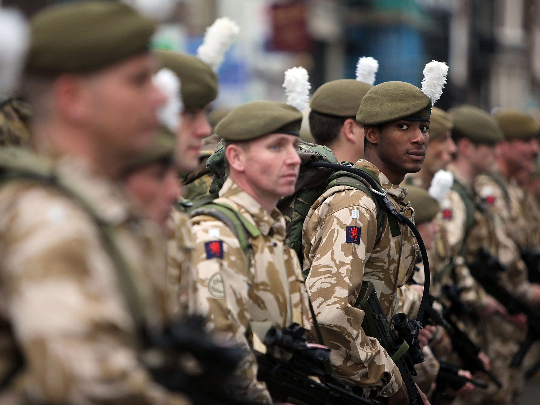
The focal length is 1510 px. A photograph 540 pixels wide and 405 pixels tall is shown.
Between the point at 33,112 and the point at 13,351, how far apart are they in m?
0.65

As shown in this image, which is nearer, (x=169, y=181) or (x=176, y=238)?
(x=169, y=181)

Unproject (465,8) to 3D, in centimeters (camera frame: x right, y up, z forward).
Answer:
(839, 835, 6494)

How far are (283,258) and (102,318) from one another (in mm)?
3293

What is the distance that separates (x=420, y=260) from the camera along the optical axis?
33.7 ft

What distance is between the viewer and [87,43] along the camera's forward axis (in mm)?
3619

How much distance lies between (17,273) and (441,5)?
57.8 m

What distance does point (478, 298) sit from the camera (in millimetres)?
13352

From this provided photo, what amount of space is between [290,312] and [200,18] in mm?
30500

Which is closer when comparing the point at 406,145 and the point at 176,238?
the point at 176,238

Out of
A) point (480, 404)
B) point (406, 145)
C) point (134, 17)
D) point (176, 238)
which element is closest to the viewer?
point (134, 17)

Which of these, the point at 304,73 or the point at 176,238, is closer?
the point at 176,238

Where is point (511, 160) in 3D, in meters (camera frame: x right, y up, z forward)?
(2.80, 0.49, 17.53)

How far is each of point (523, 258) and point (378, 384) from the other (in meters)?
9.07

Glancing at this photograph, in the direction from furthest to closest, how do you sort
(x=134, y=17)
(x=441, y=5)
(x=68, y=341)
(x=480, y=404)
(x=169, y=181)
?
(x=441, y=5)
(x=480, y=404)
(x=169, y=181)
(x=134, y=17)
(x=68, y=341)

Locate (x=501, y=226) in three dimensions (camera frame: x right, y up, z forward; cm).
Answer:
(234, -24, 1525)

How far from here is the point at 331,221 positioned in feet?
25.7

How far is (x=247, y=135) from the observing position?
6473 millimetres

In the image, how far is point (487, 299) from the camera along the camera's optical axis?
543 inches

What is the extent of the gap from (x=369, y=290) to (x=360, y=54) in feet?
141

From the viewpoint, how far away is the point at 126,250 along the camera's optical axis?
361 cm

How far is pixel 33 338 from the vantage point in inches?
124

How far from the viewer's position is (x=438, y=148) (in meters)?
13.0
